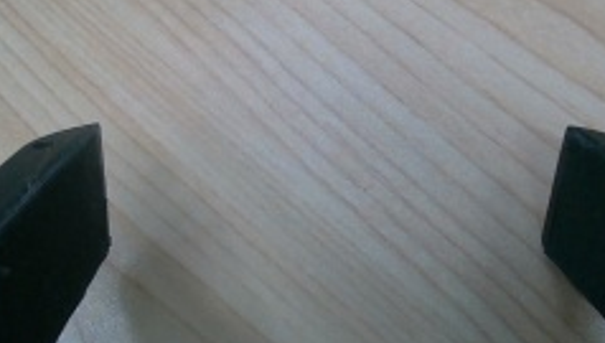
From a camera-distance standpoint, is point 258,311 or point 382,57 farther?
point 382,57

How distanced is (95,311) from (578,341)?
0.085 metres

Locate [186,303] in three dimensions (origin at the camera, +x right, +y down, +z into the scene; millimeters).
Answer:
(-21, 24, 102)

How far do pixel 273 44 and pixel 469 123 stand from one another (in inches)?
1.84

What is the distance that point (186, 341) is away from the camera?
0.099 m

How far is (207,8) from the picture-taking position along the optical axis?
13.3 cm

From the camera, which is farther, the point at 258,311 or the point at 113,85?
the point at 113,85

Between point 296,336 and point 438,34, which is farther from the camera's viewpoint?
point 438,34

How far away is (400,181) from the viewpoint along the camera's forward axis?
11.1cm

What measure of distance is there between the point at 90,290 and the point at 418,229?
2.48 inches

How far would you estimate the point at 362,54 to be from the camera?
0.124 meters

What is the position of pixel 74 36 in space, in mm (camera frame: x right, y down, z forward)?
(-56, -33, 131)

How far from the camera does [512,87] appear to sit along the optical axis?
118mm

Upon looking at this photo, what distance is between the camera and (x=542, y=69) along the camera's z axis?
0.120m

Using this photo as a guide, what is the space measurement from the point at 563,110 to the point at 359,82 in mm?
42

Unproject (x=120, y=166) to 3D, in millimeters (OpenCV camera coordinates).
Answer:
(-39, -1, 115)

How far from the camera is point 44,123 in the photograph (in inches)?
4.76

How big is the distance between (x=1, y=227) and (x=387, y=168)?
0.072 metres

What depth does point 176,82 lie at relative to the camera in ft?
0.406

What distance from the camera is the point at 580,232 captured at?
0.083 meters
